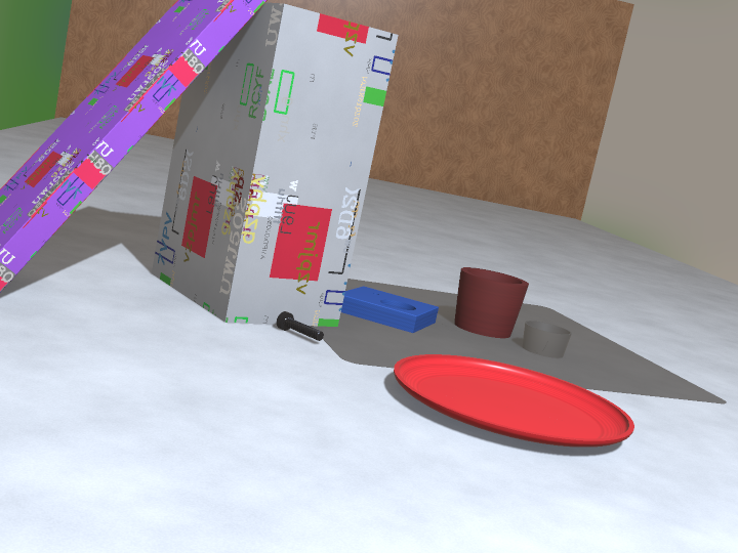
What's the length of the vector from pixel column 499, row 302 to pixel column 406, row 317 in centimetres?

~8 cm

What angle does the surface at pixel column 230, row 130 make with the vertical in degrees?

~0 degrees

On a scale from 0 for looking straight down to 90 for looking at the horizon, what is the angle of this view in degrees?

~80 degrees

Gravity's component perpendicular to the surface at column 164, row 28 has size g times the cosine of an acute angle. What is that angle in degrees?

~56 degrees

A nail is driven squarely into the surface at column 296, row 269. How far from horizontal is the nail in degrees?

~0 degrees

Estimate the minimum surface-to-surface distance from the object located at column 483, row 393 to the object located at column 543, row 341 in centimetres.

~9 cm

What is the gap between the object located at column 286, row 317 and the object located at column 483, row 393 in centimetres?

~6 cm

